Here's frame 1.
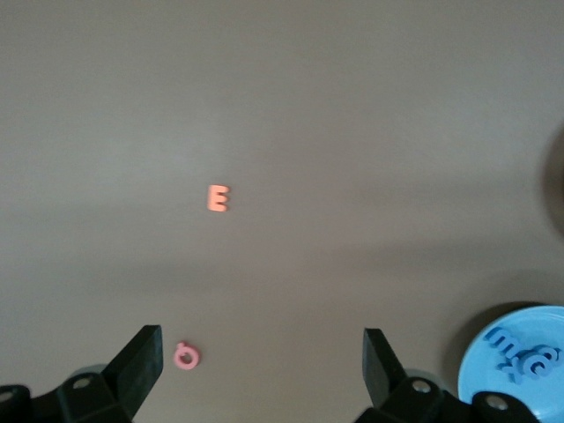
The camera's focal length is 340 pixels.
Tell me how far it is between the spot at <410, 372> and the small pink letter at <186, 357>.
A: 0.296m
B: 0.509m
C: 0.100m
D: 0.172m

A

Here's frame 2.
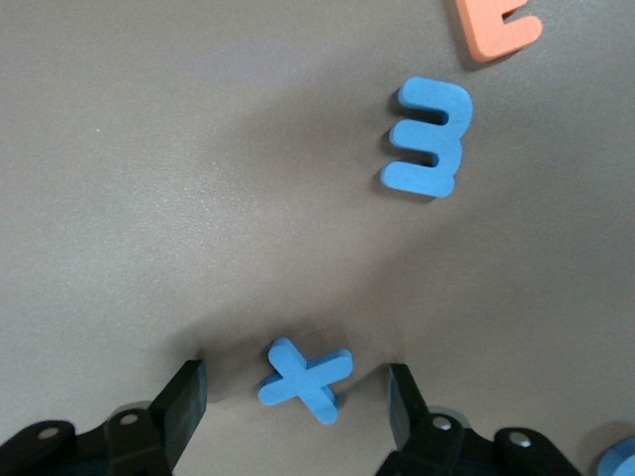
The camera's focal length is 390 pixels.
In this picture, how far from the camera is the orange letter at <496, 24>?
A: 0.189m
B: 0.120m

B

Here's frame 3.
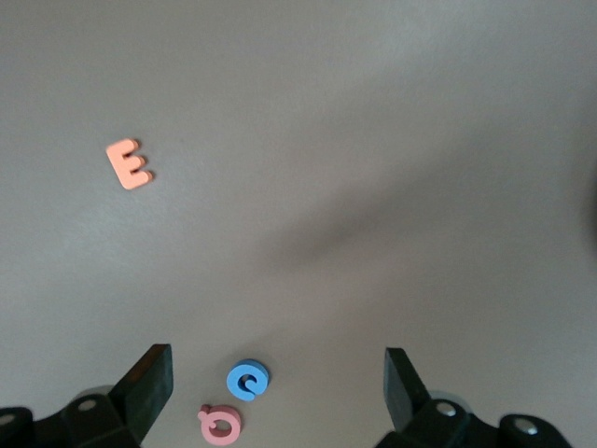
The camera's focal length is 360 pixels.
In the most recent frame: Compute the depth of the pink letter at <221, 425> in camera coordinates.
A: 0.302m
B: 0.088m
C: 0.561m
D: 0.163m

A

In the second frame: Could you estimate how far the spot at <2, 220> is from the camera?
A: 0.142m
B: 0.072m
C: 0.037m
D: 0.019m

A

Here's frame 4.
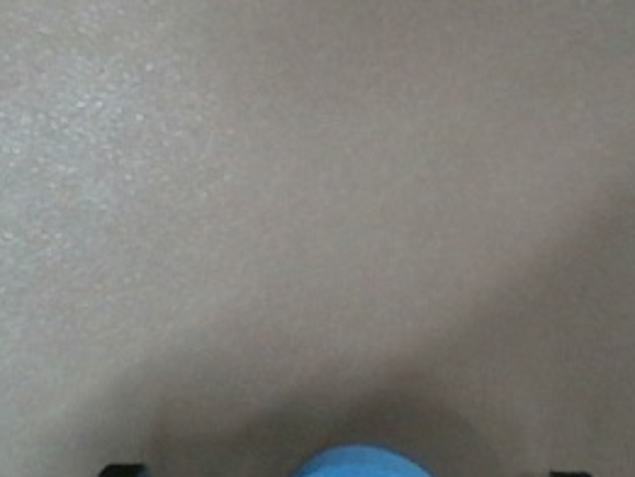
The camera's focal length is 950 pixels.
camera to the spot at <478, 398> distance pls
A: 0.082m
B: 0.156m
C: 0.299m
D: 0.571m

B

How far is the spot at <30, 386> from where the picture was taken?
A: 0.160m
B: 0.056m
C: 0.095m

A

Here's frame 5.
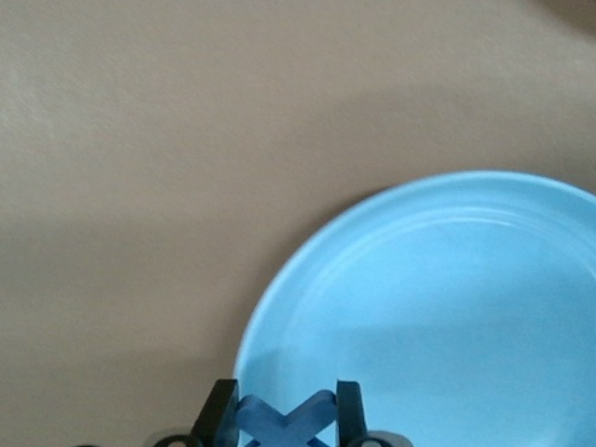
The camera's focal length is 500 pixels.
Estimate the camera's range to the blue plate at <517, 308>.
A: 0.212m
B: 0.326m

A

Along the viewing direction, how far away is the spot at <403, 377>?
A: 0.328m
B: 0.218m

B

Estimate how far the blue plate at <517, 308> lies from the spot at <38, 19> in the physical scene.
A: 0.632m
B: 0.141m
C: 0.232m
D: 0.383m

C

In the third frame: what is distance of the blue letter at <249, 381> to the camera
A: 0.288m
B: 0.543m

A

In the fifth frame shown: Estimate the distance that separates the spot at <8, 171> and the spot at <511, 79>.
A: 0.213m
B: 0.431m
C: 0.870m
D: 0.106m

A

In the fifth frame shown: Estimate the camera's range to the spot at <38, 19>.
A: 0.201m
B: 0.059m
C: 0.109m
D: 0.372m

A

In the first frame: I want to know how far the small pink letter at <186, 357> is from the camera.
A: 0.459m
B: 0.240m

A

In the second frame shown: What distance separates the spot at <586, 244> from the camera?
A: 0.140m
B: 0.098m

A

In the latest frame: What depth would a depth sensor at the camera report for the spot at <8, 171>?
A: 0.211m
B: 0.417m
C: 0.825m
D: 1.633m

A

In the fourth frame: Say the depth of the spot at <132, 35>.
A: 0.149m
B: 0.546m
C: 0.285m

A

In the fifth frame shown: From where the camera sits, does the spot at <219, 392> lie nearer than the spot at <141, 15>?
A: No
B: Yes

B

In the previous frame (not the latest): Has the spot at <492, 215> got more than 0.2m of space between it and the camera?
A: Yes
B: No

B

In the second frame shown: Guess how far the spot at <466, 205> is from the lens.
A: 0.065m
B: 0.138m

B

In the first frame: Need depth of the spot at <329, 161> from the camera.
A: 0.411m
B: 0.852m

A

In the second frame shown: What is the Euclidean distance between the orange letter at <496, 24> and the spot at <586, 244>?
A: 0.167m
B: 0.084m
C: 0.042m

B

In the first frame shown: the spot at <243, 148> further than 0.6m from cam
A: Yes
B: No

B

